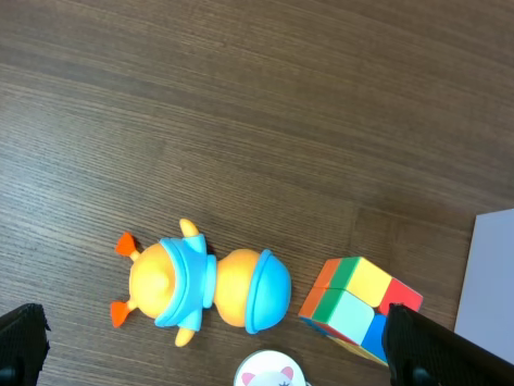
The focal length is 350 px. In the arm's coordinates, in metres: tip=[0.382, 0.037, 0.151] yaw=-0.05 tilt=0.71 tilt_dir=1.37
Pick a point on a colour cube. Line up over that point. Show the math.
Colour cube: pixel (360, 308)
Where the gripper would land: (188, 300)
Error right in the image ≈ 0.106 m
Error up in the image ≈ -0.004 m
Image right, in the arm's axes = (cos(yaw), sin(yaw)) = (cos(-0.05), sin(-0.05)) = (0.999, -0.050)
Image up, in the arm's axes = (-sin(yaw), cos(yaw)) = (0.050, 0.999)
Move = error right × image right + error up × image up = 0.106 × (0.999, -0.050) + (-0.004) × (0.050, 0.999) = (0.106, -0.009) m
New position = tip + move = (0.382, 0.037) + (0.106, -0.009) = (0.488, 0.028) m
Distance to move = √(0.106² + (-0.009)²) = 0.106 m
Lined up to begin with (within 0.02 m)? 0.106 ≥ 0.02, so no
